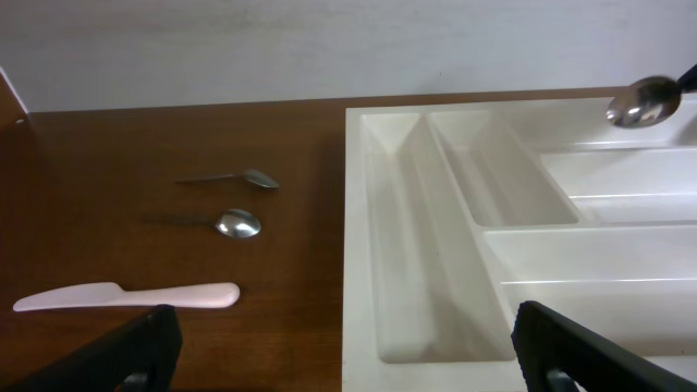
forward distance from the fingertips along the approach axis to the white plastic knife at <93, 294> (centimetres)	14
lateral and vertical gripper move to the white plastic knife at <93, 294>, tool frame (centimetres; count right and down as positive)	-20, +12
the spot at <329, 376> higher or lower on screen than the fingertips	lower
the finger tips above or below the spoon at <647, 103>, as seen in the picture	below
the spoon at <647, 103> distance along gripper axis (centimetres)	27
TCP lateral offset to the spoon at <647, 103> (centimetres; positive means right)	+28
